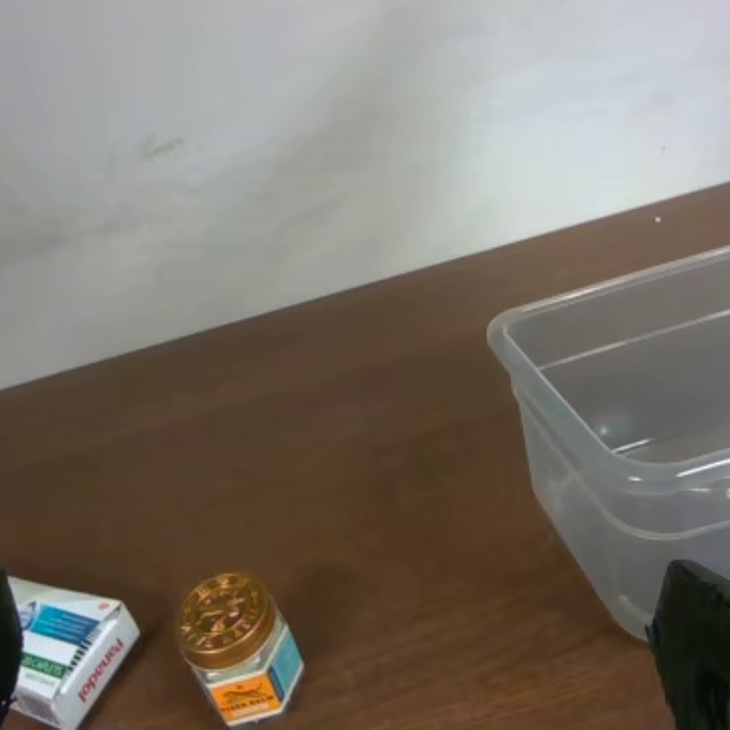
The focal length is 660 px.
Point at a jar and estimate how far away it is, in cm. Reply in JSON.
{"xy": [234, 631], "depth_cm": 25.3}
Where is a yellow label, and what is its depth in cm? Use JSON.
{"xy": [244, 698], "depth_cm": 26.2}
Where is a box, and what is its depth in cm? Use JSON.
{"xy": [78, 625], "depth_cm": 30.2}
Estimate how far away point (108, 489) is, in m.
0.443
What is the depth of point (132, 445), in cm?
48.3
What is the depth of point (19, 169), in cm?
53.9
